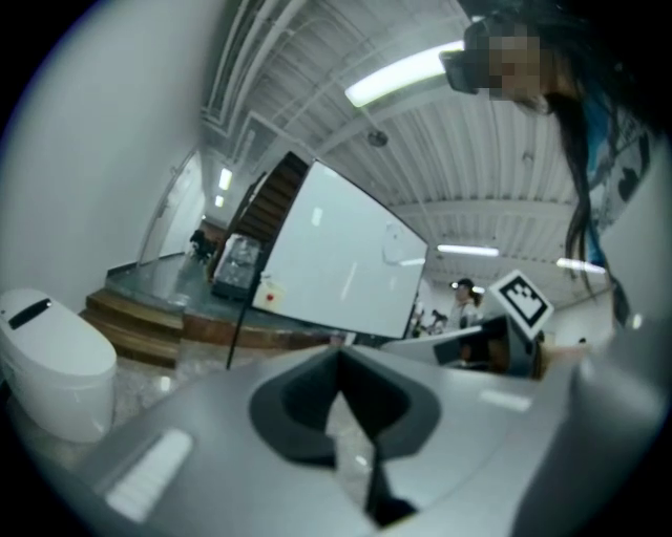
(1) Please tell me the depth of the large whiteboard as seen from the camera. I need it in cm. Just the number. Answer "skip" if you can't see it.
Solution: 92.7
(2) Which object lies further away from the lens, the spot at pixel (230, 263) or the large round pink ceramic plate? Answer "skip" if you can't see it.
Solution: skip
